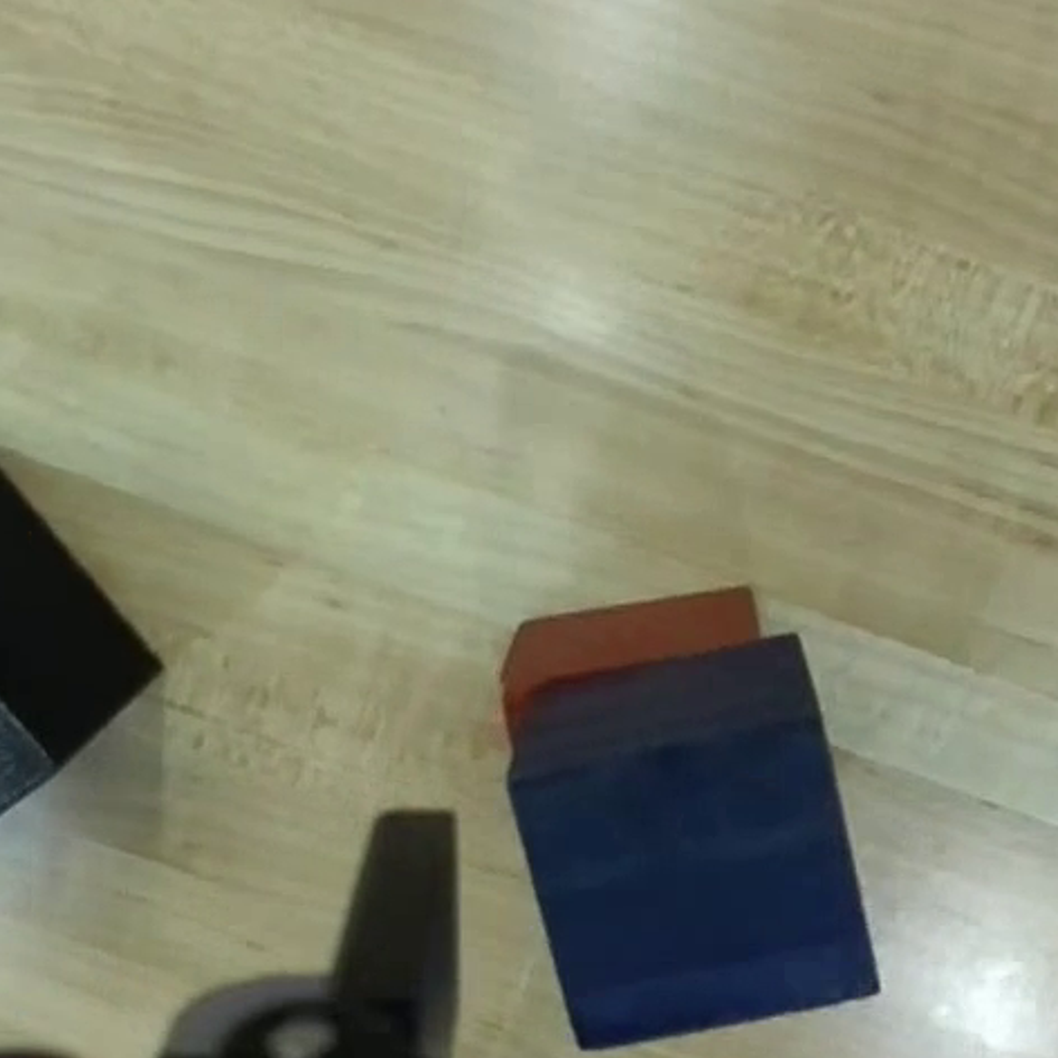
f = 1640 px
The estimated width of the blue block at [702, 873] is 2.0 in.
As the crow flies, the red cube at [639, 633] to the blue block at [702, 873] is 3.3 in.
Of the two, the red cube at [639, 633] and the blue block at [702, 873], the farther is the red cube.
